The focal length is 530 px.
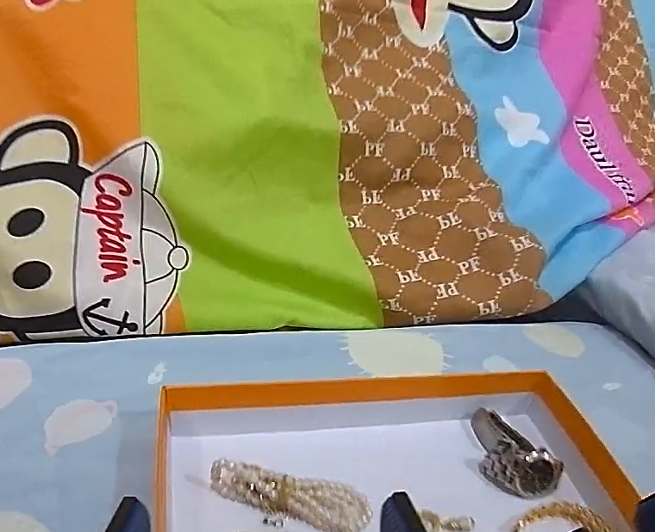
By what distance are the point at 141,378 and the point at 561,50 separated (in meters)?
0.570

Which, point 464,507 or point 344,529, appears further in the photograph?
point 464,507

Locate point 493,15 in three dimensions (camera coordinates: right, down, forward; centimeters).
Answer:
(17.8, -27.0, 50.0)

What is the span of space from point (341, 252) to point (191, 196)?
0.116 m

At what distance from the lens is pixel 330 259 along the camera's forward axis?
1.275 ft

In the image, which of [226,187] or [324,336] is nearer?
[324,336]

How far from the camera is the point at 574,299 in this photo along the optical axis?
0.431 metres

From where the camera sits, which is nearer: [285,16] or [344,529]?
[344,529]

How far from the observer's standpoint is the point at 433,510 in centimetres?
21.7

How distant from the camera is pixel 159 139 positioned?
0.359 m

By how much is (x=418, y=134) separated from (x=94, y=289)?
0.923 feet

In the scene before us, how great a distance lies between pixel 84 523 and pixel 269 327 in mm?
205

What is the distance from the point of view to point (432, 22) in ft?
1.571

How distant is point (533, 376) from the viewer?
27.6cm

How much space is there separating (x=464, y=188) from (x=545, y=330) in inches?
5.48

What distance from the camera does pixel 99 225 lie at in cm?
34.4

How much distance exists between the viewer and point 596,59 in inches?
23.02

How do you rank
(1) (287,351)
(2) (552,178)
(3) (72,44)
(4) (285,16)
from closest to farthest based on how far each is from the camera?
(1) (287,351), (3) (72,44), (4) (285,16), (2) (552,178)

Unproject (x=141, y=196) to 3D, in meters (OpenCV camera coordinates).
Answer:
(-0.129, -0.052, 0.357)

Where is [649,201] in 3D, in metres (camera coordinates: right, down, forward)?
(0.386, -0.095, 0.552)

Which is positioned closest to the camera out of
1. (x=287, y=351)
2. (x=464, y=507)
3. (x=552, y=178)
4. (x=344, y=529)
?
(x=344, y=529)

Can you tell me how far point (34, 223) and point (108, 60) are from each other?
0.134m

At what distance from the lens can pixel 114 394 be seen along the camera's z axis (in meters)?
0.255
